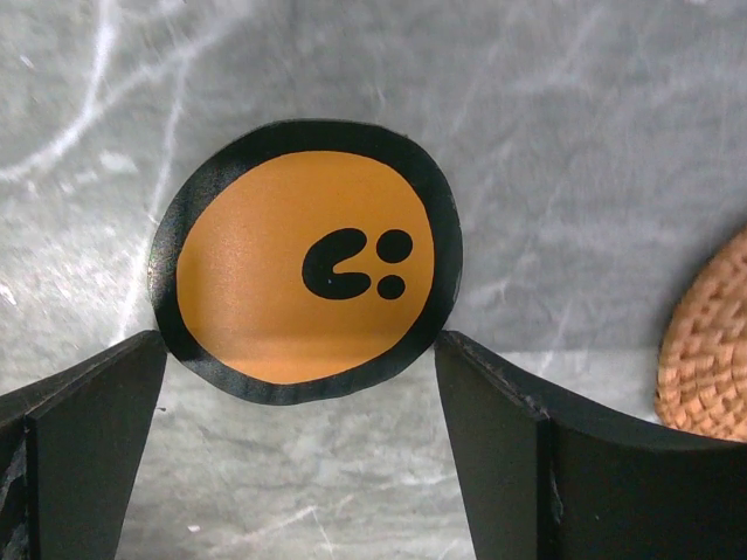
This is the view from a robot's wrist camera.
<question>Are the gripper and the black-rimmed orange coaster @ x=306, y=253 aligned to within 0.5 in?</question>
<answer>Nope.</answer>
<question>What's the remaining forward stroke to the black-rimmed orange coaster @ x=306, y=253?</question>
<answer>About 0.5 in along the axis.</answer>
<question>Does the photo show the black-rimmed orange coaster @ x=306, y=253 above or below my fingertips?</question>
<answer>The black-rimmed orange coaster @ x=306, y=253 appears above the fingertips in the photo.</answer>
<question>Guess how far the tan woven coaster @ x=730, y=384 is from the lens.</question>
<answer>About 5.9 in.</answer>
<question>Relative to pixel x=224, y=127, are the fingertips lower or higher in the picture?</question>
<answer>In the picture, the fingertips appear lower than pixel x=224, y=127.</answer>
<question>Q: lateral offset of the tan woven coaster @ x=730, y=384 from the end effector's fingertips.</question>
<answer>About 5.1 in right, I think.</answer>
